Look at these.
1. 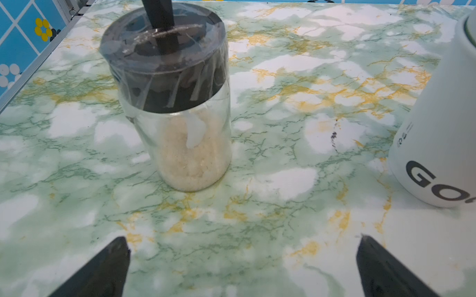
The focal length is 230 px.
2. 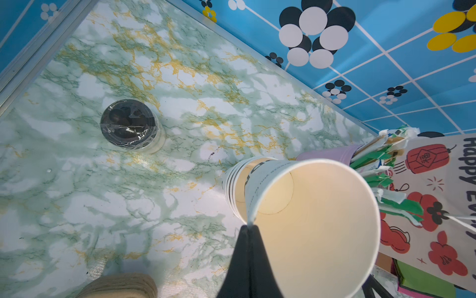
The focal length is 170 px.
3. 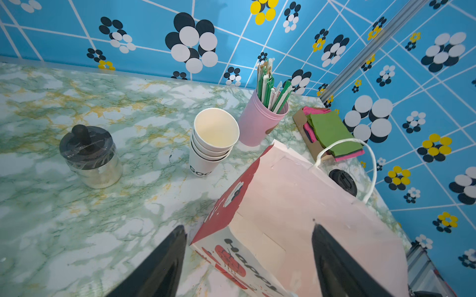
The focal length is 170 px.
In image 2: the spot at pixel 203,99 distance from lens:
0.371 m.
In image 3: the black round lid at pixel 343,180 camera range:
0.454 m.
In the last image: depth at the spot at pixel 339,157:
0.602 m.
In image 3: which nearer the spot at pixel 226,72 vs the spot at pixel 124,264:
The spot at pixel 124,264.
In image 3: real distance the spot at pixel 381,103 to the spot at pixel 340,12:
0.412 m.
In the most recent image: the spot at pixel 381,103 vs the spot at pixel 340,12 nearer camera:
The spot at pixel 340,12.
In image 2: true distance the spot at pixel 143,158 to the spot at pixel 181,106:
0.120 m.
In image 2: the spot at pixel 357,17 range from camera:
0.305 m.
